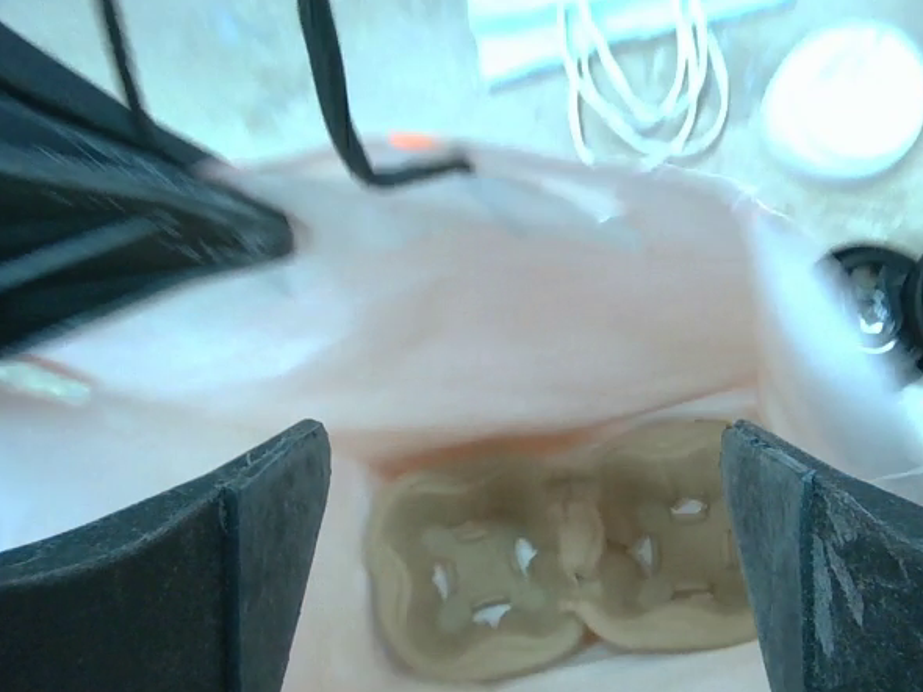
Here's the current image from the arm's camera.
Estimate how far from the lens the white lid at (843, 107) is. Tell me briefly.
The distance from the camera to the white lid at (843, 107) is 39.2 centimeters.
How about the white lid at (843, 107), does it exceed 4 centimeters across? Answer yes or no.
Yes
